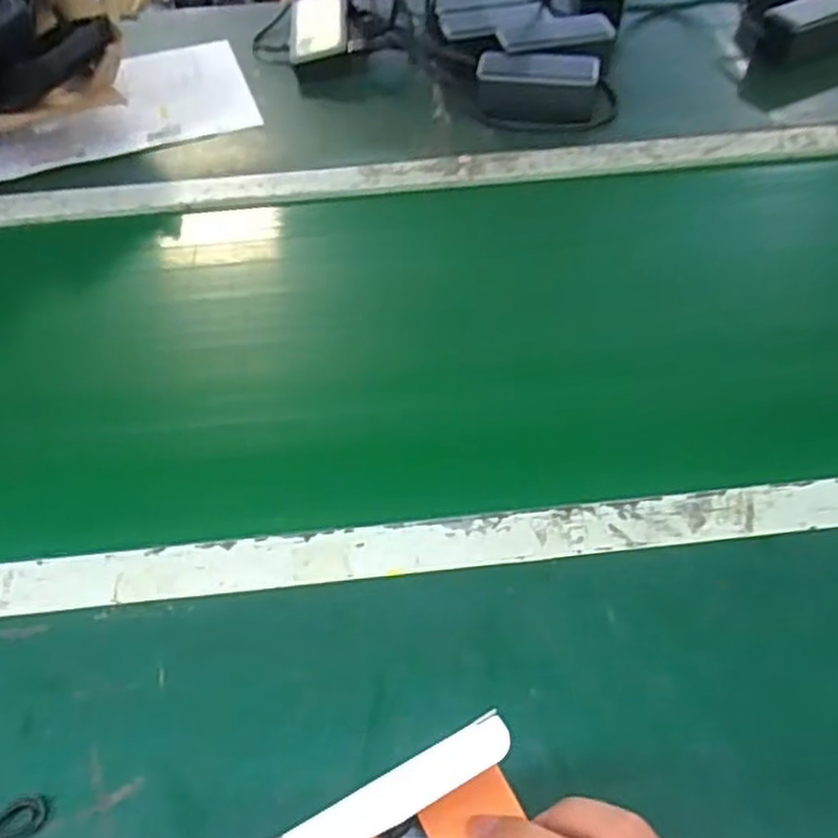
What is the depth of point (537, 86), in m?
0.818
